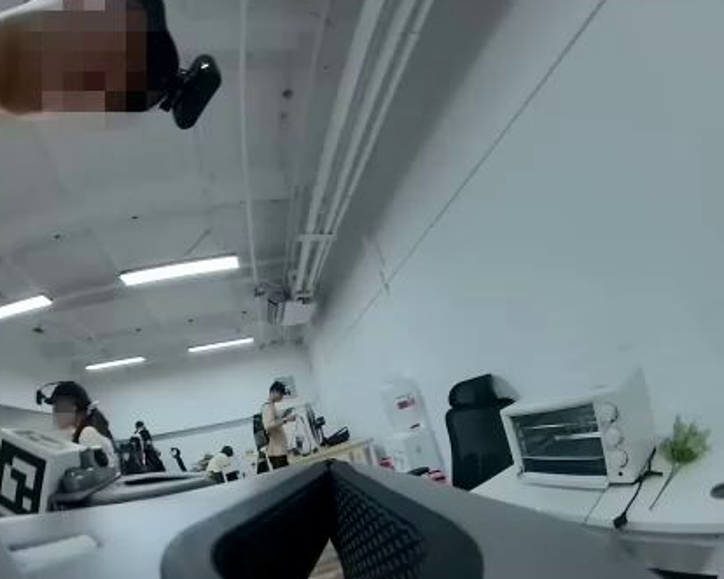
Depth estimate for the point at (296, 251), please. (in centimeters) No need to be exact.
307 centimeters

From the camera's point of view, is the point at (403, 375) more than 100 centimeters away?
Yes

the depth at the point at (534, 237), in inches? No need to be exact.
45 inches

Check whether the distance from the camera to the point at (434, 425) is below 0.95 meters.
No

